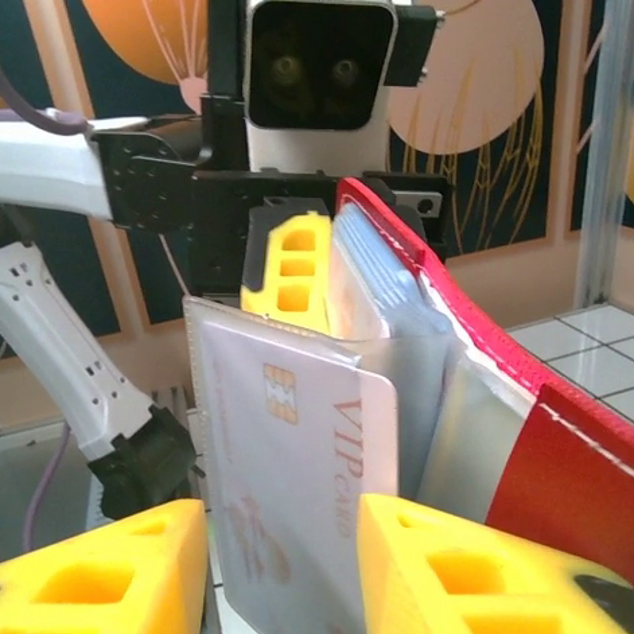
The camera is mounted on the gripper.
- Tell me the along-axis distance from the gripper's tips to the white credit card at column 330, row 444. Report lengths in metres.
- 0.009 metres
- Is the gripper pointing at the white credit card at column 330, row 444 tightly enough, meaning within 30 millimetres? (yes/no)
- Yes
